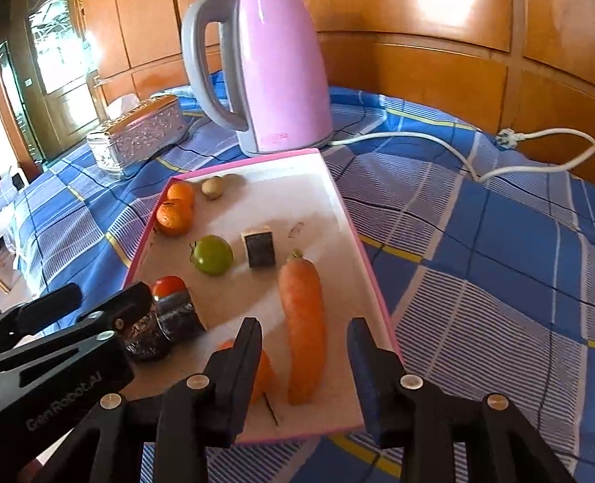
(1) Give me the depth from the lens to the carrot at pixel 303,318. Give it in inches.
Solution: approximately 7.1 inches
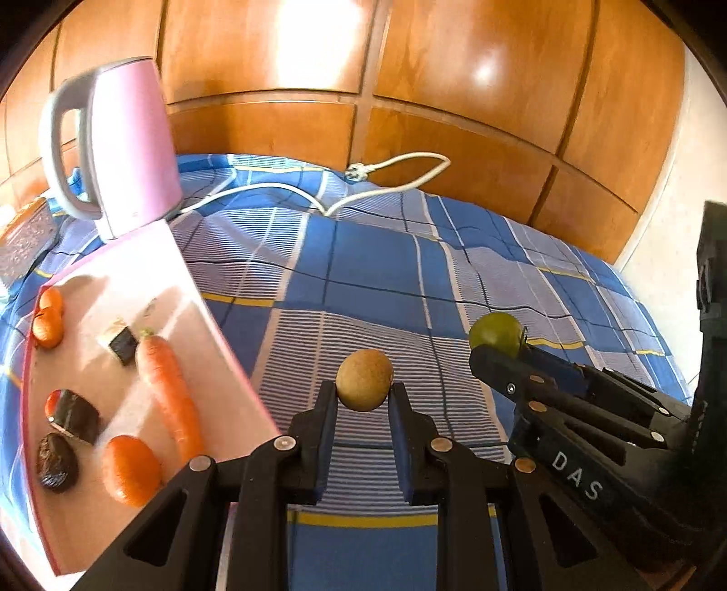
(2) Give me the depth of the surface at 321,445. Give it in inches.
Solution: approximately 3.1 inches
